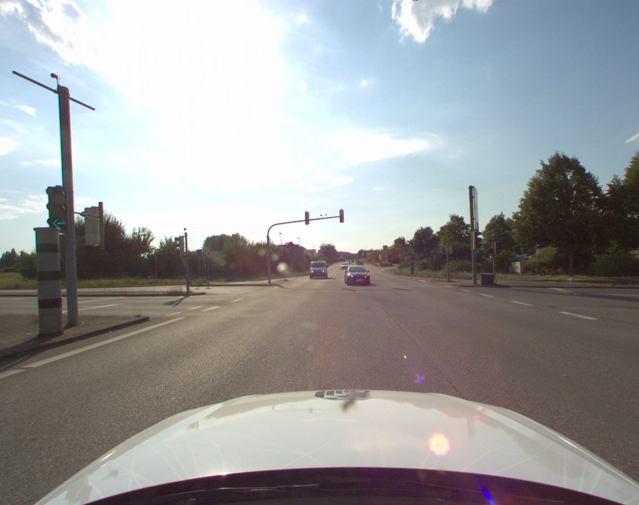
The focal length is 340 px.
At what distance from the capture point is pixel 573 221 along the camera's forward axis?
23.4 metres

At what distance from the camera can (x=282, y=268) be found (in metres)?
57.3

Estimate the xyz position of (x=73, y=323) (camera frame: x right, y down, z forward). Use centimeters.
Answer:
(-638, 184, 920)

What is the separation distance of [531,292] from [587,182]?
15040 millimetres

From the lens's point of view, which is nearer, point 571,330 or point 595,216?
point 571,330

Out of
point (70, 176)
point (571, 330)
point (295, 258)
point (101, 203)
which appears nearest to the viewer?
point (571, 330)

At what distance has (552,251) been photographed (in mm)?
32317

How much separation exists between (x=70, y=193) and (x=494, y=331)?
1112 cm

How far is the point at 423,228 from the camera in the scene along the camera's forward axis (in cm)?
6853

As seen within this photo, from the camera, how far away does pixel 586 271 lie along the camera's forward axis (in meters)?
30.8

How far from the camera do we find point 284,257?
6095 cm

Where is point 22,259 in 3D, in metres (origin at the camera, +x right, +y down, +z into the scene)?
(-47.73, 1.21, 57.64)

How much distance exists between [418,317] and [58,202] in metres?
9.96

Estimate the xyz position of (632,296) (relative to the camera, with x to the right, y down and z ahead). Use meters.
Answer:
(13.60, 1.90, 13.90)

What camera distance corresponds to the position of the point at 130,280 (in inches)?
1422

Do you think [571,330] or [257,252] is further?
[257,252]

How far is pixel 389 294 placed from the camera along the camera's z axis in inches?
690

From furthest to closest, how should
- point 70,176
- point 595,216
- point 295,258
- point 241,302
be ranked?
point 295,258 → point 595,216 → point 241,302 → point 70,176

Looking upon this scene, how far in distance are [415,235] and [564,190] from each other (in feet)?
135

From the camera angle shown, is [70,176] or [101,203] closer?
[70,176]

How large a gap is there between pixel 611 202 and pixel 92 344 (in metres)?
30.9

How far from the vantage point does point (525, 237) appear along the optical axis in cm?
2626

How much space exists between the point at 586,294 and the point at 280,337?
15.6m
